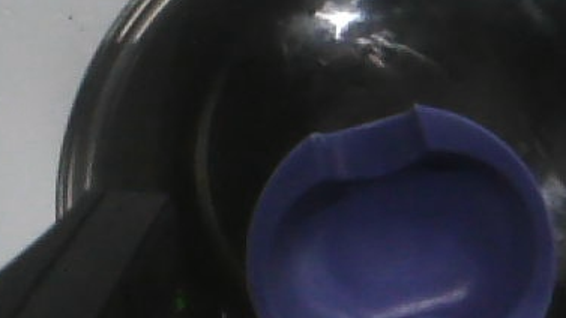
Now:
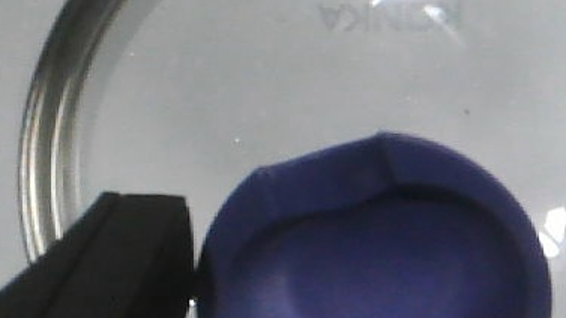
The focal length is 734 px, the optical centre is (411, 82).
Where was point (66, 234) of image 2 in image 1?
on the gripper
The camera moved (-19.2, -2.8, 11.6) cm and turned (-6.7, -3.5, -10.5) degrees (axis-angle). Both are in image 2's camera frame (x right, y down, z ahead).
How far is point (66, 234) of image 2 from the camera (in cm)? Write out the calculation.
Match in image 1: it moves with the camera, so can't triangulate
Estimated depth ≈ 9.3 cm
